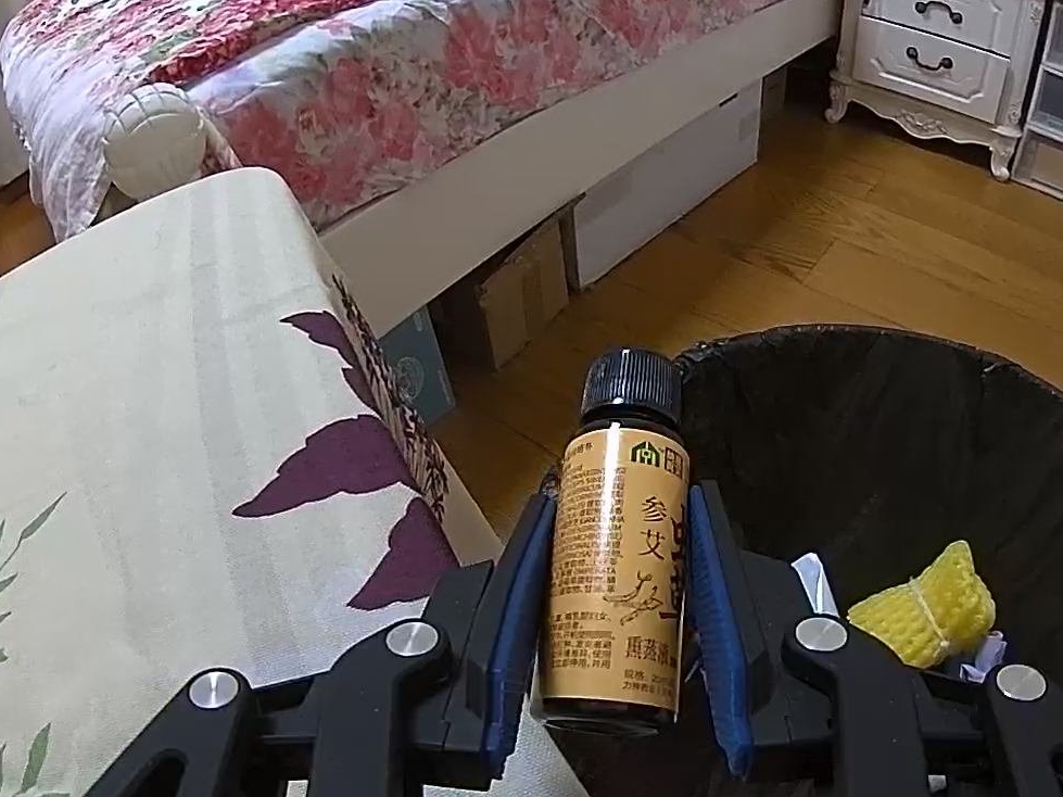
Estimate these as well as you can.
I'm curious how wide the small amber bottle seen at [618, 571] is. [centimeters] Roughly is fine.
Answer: 2 cm
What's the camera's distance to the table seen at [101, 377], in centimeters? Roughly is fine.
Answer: 19 cm
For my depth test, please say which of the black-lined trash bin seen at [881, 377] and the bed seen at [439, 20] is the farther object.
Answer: the bed
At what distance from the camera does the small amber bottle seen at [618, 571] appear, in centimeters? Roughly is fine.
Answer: 10 cm
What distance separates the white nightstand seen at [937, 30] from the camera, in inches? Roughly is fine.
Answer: 54 in
